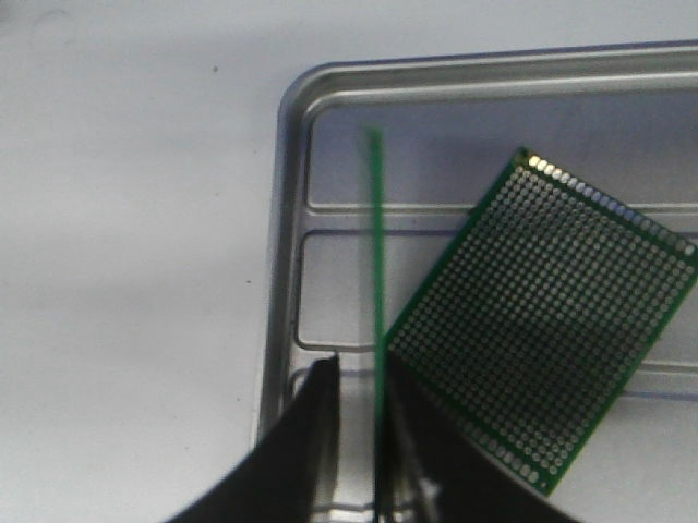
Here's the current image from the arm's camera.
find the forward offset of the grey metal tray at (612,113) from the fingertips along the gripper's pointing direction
The grey metal tray at (612,113) is 0.071 m ahead.

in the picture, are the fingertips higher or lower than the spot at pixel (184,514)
In the picture, the fingertips appear higher than the spot at pixel (184,514).

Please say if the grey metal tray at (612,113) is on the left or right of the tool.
Right.

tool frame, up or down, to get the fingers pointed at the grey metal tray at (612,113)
To aim directly at the grey metal tray at (612,113), the end effector must shift, in its own frame, up.

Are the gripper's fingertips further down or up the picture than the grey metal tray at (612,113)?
In the picture, the gripper's fingertips appear further down.

